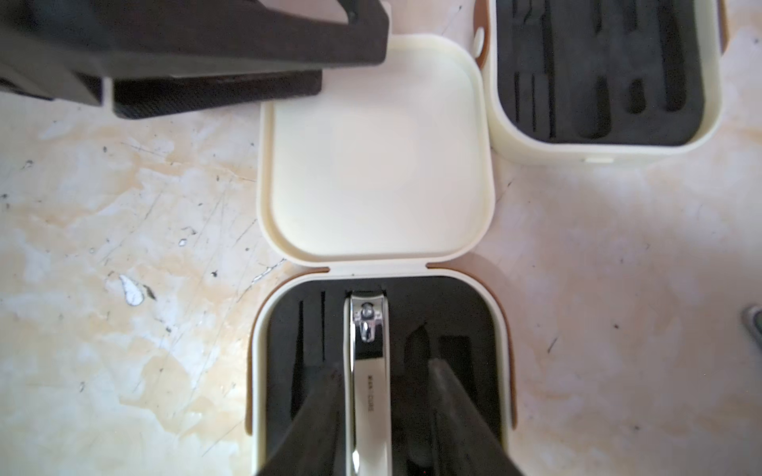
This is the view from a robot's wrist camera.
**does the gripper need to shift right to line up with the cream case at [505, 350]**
Yes.

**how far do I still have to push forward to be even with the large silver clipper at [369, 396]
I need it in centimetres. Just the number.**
1.0

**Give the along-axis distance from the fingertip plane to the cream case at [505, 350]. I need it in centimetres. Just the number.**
2.2

